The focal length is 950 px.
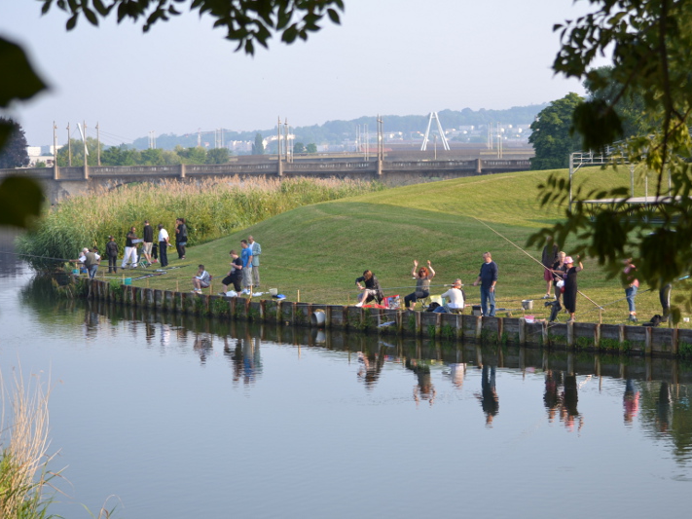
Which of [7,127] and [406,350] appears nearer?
[7,127]

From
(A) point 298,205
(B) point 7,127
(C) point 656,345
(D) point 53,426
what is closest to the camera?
(B) point 7,127

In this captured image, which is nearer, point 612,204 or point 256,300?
point 612,204

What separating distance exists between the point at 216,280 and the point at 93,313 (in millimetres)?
4571

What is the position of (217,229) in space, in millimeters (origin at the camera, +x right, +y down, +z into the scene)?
(-6770, -1590, 50114)

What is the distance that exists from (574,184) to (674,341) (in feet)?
117

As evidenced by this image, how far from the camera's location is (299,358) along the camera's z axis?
24991 mm

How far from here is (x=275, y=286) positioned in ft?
113

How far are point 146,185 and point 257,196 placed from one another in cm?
627

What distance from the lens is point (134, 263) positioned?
135 ft

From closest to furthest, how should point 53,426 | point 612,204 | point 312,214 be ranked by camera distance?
point 612,204, point 53,426, point 312,214

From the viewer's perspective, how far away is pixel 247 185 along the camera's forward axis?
55880 millimetres

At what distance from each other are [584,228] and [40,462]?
12890 millimetres

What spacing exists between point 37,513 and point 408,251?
26.1m

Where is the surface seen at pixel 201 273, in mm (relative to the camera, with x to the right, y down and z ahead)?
(-5119, 484, 33804)

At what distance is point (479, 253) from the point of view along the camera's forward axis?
34302mm

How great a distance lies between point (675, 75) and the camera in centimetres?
699

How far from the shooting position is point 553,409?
19.0 meters

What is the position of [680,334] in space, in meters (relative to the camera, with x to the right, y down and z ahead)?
(7.72, 1.73, 21.77)

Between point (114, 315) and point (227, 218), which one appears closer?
point (114, 315)

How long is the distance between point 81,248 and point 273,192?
1427cm

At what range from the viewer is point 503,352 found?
24.0 metres

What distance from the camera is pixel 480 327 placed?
24869mm
